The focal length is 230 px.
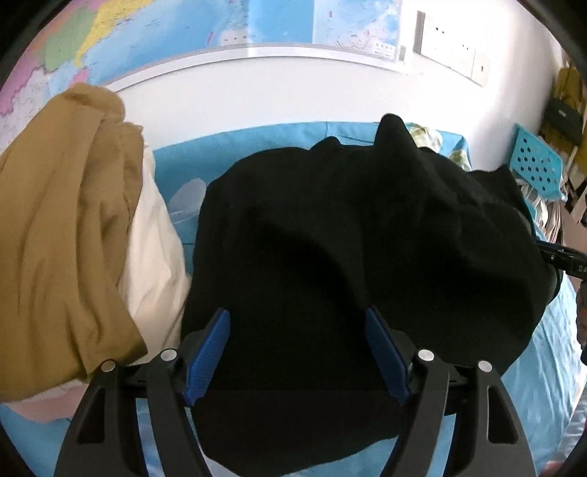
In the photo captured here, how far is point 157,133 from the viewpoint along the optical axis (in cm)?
20.0

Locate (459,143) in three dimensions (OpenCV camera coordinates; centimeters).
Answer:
(36.9, -23.8, 35.3)

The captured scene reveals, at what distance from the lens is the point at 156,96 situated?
168 mm

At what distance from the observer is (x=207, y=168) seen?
237mm

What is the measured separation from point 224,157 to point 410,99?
31.0 cm

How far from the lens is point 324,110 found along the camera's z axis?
256 mm

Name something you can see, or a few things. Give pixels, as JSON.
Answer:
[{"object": "black garment", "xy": [367, 257]}]

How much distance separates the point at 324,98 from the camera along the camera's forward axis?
0.799 feet

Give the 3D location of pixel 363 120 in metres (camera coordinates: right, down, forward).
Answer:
(0.105, -0.195, 0.283)

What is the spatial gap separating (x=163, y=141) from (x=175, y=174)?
0.149 ft

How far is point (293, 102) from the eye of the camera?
238 millimetres

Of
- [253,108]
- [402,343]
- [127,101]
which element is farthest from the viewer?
[253,108]

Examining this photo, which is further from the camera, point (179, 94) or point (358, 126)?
point (358, 126)

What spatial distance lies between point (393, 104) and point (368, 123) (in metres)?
0.06

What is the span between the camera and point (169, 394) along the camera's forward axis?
0.157 feet

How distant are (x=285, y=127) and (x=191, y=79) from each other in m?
0.13

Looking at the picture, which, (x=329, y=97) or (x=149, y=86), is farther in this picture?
(x=329, y=97)

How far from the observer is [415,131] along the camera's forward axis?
1.015 feet
